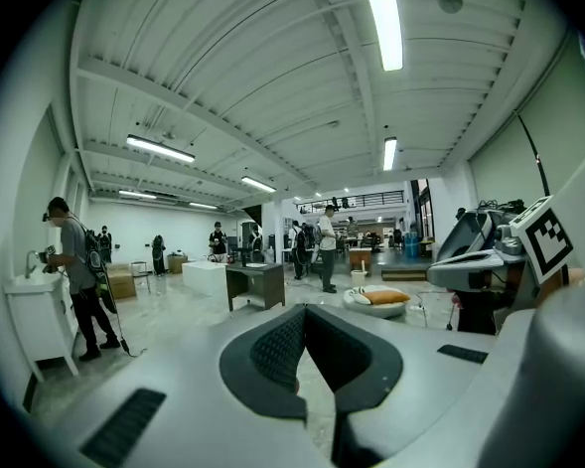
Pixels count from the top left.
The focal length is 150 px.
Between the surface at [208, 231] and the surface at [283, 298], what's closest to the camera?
surface at [283, 298]
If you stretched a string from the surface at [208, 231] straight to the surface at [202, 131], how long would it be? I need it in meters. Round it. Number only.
4.0
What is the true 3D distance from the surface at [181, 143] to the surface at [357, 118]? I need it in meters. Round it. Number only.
3.0
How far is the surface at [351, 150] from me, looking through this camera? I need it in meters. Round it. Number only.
2.7
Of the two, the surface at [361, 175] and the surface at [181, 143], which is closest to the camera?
surface at [181, 143]
